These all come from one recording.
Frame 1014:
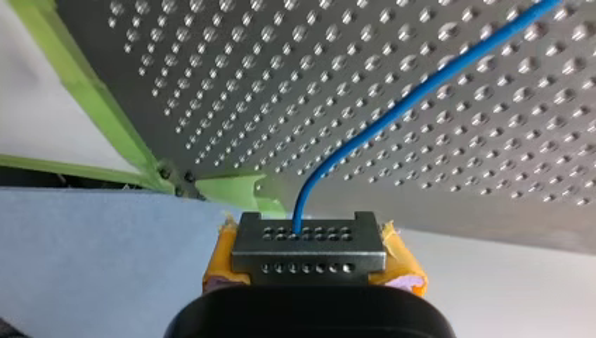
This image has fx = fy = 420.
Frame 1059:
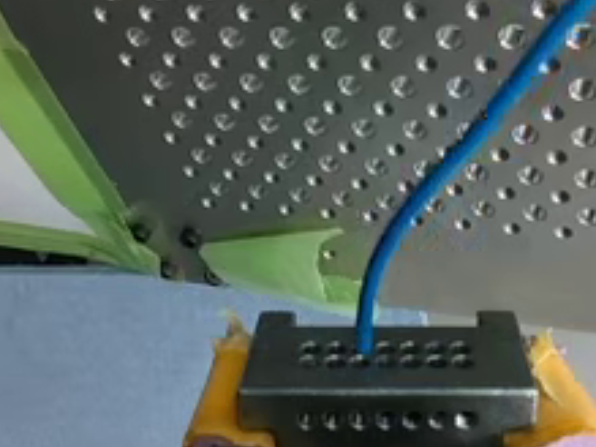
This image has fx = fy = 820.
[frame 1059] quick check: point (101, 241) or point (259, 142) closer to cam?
Point (259, 142)

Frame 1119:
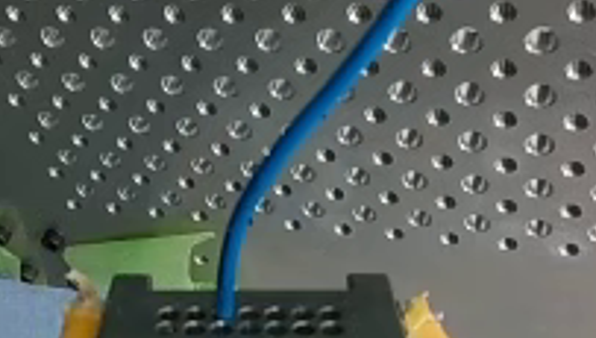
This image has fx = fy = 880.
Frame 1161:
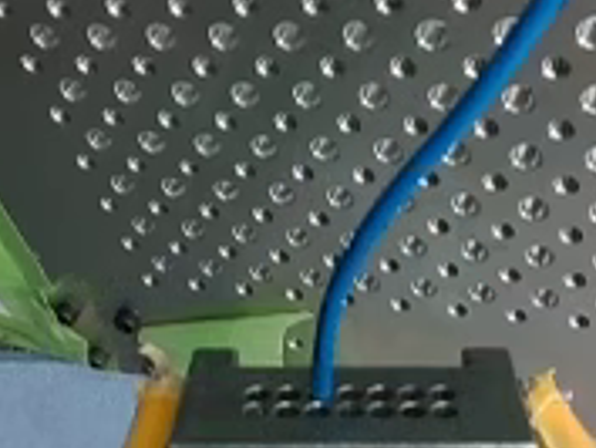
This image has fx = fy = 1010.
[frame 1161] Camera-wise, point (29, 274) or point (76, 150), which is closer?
Point (76, 150)

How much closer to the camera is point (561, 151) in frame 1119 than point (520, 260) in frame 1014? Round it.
8 cm

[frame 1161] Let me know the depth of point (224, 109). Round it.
31 cm

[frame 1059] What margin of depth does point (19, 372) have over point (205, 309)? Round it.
10 cm

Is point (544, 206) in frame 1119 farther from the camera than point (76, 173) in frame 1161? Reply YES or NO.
NO

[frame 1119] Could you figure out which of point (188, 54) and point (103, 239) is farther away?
Point (103, 239)

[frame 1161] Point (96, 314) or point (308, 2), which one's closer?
Point (308, 2)

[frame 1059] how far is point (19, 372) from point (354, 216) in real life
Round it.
31 cm

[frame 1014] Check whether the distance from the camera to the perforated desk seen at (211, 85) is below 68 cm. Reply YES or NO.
YES

